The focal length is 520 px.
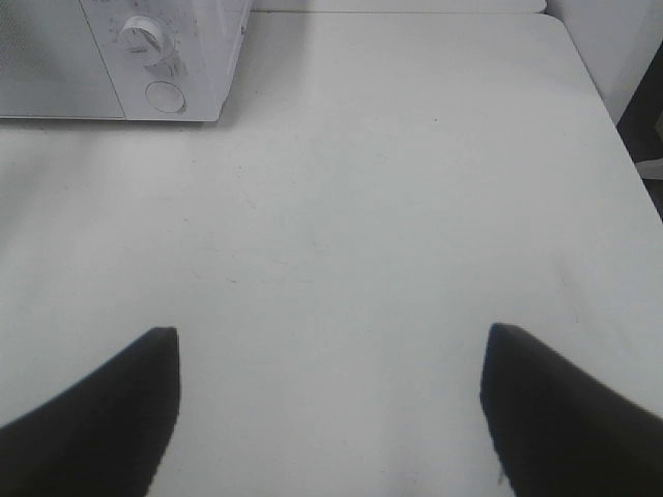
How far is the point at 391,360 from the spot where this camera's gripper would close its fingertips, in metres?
0.265

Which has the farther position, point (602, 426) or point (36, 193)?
point (36, 193)

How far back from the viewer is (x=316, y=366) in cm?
37.2

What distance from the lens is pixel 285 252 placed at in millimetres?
437

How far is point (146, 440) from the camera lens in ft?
0.326

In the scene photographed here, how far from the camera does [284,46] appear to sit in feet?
2.094

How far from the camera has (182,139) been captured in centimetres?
52.9

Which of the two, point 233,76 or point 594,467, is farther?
point 233,76

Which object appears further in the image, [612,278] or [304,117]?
[304,117]

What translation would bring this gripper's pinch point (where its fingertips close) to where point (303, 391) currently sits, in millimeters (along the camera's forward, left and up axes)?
(240, 20, -82)

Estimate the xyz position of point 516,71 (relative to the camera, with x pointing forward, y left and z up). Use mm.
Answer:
(605, -215, 182)

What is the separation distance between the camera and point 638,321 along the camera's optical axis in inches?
15.57

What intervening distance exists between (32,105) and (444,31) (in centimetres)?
47.9

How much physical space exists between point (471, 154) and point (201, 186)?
26.5 cm

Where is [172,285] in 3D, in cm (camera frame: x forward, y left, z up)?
(41.8, 12.8, -4.6)

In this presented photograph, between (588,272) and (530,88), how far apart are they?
252mm

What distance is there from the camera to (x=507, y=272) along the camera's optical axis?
1.390 feet

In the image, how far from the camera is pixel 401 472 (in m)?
0.327

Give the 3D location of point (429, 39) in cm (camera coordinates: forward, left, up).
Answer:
(64.8, -12.2, 23.5)

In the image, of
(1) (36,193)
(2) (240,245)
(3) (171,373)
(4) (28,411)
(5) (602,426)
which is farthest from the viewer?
(1) (36,193)

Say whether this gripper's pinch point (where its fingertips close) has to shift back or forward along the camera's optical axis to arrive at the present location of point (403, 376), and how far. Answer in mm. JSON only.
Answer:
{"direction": "forward", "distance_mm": 246}

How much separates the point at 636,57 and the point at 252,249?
0.440m

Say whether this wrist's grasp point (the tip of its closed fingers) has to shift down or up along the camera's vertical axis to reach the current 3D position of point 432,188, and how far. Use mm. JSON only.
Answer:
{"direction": "up", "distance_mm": 68}

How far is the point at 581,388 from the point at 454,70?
568mm

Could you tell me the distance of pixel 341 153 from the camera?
0.515m

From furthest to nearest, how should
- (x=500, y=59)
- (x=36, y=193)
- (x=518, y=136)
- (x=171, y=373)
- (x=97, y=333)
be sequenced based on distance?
(x=500, y=59) > (x=518, y=136) > (x=36, y=193) > (x=97, y=333) > (x=171, y=373)

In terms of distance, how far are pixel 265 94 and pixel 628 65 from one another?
1.262 feet
